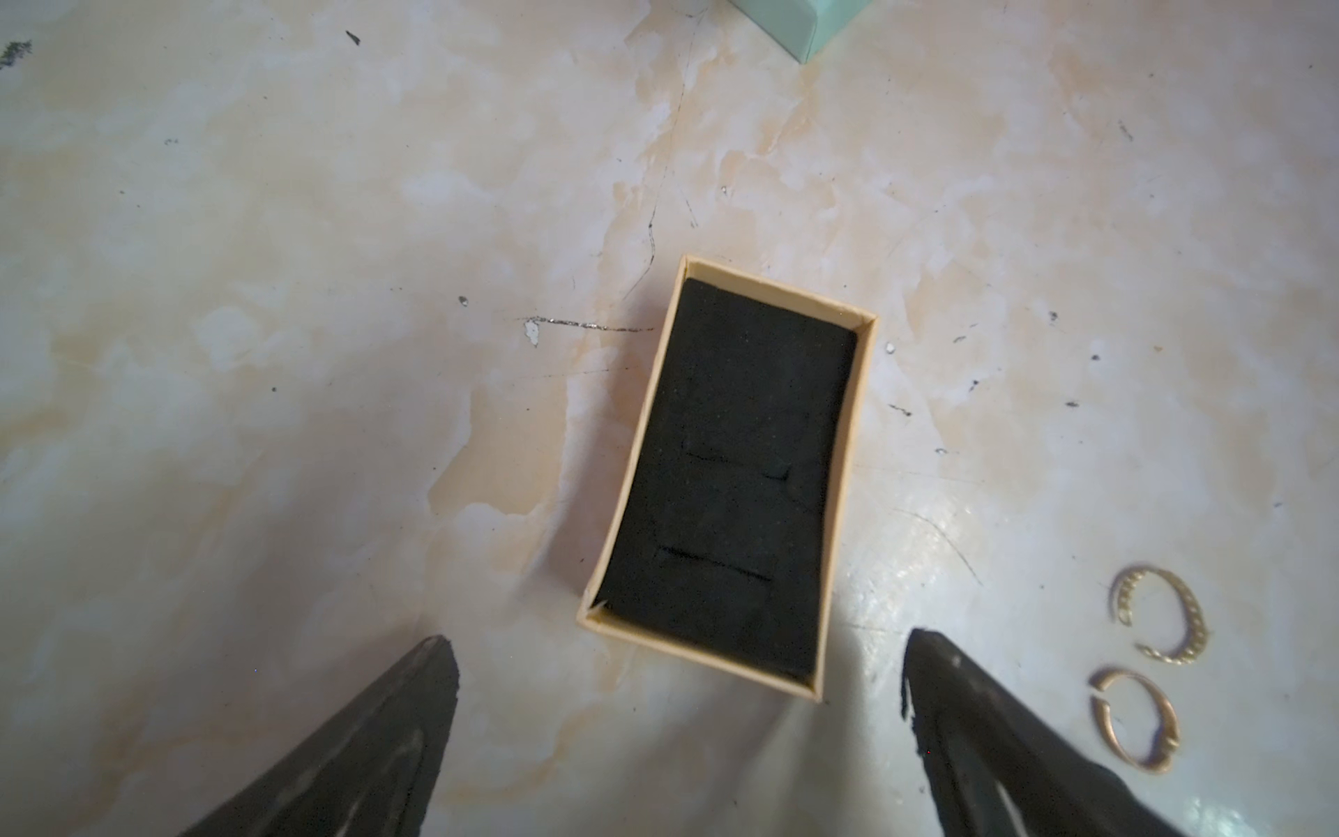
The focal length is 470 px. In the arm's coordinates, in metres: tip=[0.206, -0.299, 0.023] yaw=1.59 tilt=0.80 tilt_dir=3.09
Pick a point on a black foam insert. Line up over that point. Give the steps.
Black foam insert: at (747, 404)
Where the gripper would land: (670, 650)
Offset right in the image ≈ 0.015 m
Offset up in the image ≈ 0.049 m
Image right, in the arm's axes = (cos(yaw), sin(yaw)) = (cos(1.59), sin(1.59)) = (-0.019, 1.000)
Image up, in the arm's axes = (-sin(yaw), cos(yaw)) = (-1.000, -0.019)
Move = offset right · image right + offset up · image up = 0.015 · (-0.019, 1.000) + 0.049 · (-1.000, -0.019) = (-0.049, 0.014) m
Goal = tip + move = (0.206, -0.299) + (-0.049, 0.014) = (0.157, -0.285) m
Length of the move = √((-0.049)² + 0.014²) = 0.051 m
Lined up to begin with (within 0.02 m)? 0.051 ≥ 0.02, so no
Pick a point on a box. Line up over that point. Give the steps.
Box: at (725, 477)
Where the gripper would land: (670, 650)
Offset right in the image ≈ 0.010 m
Offset up in the image ≈ 0.035 m
Image right, in the arm's axes = (cos(yaw), sin(yaw)) = (cos(1.59), sin(1.59)) = (-0.019, 1.000)
Image up, in the arm's axes = (-sin(yaw), cos(yaw)) = (-1.000, -0.019)
Move = offset right · image right + offset up · image up = 0.010 · (-0.019, 1.000) + 0.035 · (-1.000, -0.019) = (-0.035, 0.009) m
Goal = tip + move = (0.206, -0.299) + (-0.035, 0.009) = (0.171, -0.290) m
Length of the move = √((-0.035)² + 0.009²) = 0.036 m
Lined up to begin with (within 0.02 m)? 0.036 ≥ 0.02, so no
